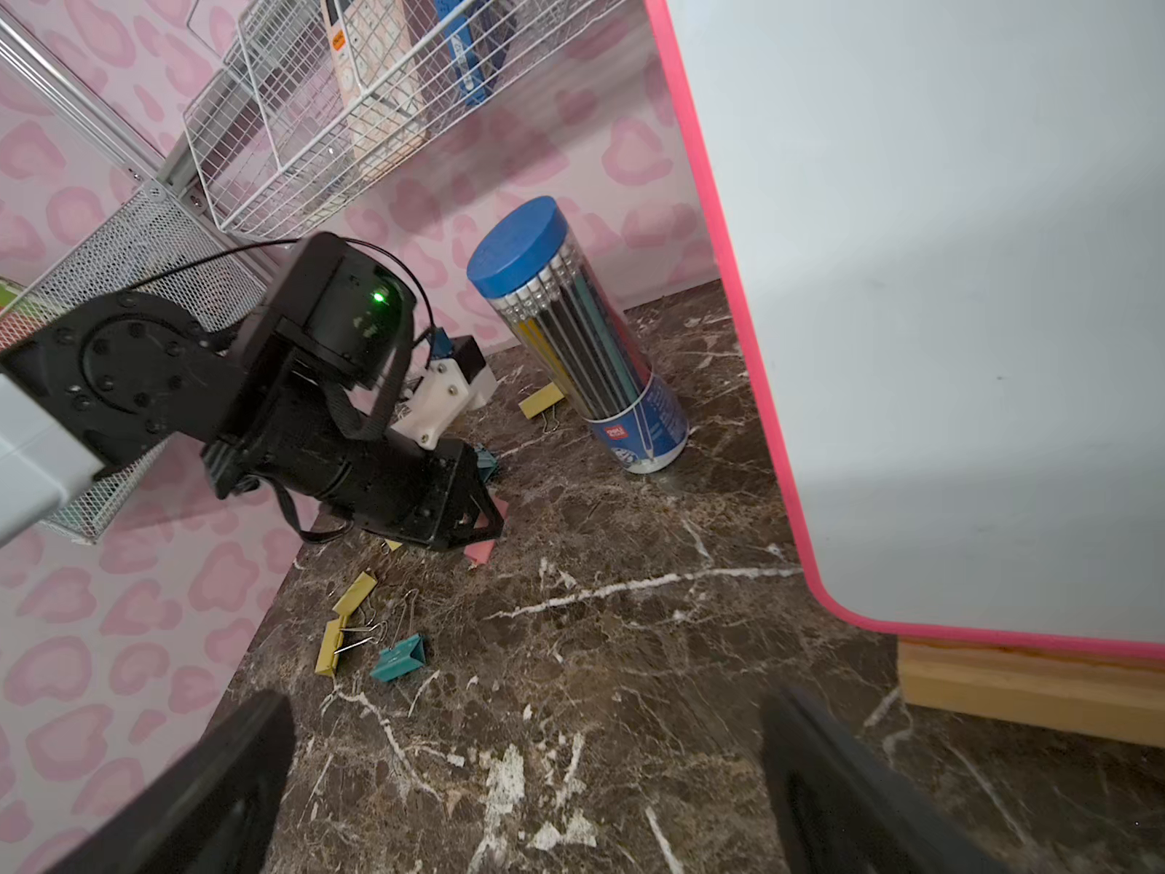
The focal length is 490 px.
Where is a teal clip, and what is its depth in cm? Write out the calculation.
Location: (404, 657)
Edges: (371, 673), (424, 648)
Size in pixels = √((424 - 371)² + (673 - 648)²) = 59 px
Actual size ≈ 5.3 cm
Distance from the camera = focal length × actual size / size in pixels = 490 × 5.3 / 59 = 44.0 cm
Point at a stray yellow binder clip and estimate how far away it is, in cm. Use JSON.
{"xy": [535, 405], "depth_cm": 53.3}
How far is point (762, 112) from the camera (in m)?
0.146
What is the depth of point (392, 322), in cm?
27.2
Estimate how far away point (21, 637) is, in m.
0.532
